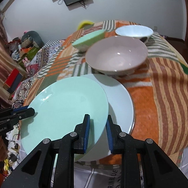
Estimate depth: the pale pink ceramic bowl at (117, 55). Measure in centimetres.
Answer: About 24.4 cm
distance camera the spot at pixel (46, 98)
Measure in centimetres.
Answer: About 18.2 cm
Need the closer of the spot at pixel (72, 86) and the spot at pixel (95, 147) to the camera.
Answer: The spot at pixel (95, 147)
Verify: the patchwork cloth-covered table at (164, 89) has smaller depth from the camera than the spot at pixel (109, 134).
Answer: No
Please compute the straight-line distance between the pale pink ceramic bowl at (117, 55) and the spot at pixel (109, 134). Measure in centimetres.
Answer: About 23.2 cm
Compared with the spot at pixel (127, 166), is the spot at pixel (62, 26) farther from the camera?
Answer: Yes
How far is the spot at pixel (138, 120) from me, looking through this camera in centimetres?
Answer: About 15.0 cm
